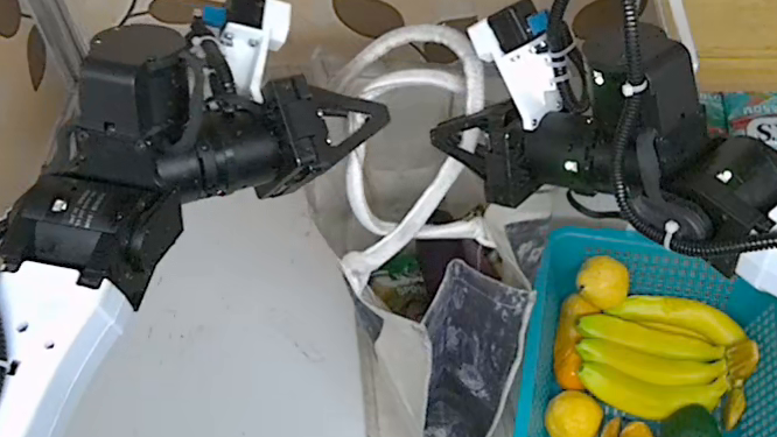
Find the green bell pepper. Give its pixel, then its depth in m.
(693, 434), 0.833 m
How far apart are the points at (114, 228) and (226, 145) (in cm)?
11.0
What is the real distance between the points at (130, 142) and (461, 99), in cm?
26.8
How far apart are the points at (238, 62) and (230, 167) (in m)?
0.092
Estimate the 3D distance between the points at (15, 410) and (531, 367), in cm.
49.8
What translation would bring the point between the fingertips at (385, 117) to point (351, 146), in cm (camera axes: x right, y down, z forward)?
-2.3, 2.3, -3.3
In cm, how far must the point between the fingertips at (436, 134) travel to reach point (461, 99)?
5.2
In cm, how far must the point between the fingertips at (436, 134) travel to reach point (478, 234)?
9.6
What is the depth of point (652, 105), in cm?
54.9
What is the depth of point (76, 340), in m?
0.454
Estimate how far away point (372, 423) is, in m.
0.905
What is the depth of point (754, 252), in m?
0.522
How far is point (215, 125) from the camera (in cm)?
58.1
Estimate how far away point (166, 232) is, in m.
0.521
